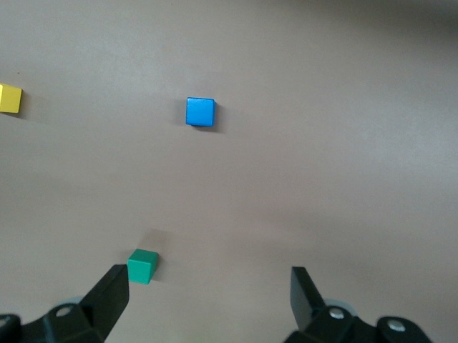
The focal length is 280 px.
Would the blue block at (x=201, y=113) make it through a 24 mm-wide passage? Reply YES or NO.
NO.
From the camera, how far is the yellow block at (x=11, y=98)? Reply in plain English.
The range from the camera to the yellow block at (x=11, y=98) is 531 mm.
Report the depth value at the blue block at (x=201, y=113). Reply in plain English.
The picture puts the blue block at (x=201, y=113) at a depth of 508 mm.
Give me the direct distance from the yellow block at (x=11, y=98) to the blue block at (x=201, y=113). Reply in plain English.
The distance of the yellow block at (x=11, y=98) from the blue block at (x=201, y=113) is about 374 mm.
